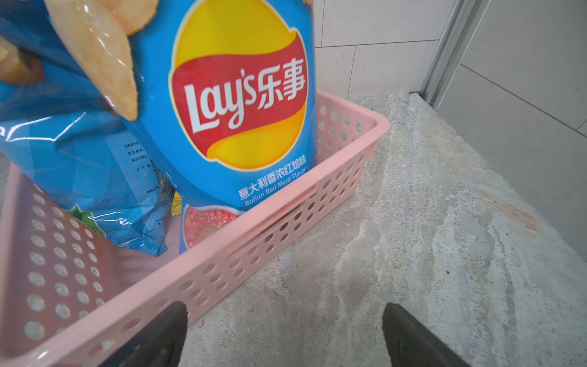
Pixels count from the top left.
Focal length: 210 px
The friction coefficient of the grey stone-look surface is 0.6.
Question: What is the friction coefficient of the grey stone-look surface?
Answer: It is 0.6.

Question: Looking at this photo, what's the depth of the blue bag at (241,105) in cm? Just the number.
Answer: 11.1

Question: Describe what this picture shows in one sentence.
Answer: A pink plastic basket holding blue snack bags, including a Lay's chip bag, sits on a grey stone-look surface beside tiled walls, with two dark gripper fingers at the bottom edge.

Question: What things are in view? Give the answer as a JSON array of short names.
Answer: ["Lay's chip bag", "other blue snack packaging", "pink plastic basket", "grey stone-look surface", "tiled wall", "dark gripper fingers"]

